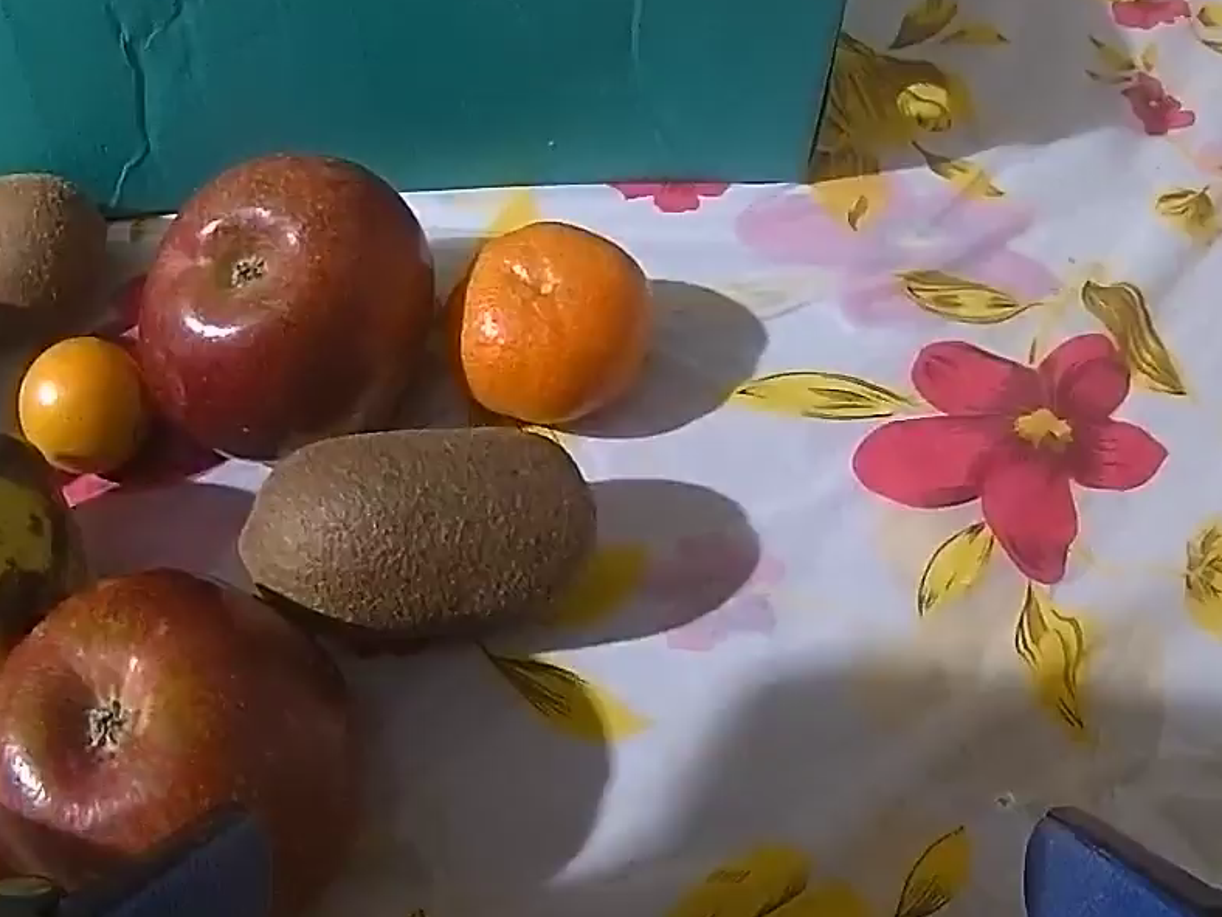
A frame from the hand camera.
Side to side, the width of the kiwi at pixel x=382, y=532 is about 3.8 centimeters.
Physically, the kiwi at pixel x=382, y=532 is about 6.7 centimeters in length.
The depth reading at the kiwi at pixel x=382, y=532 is 20.2 centimeters.
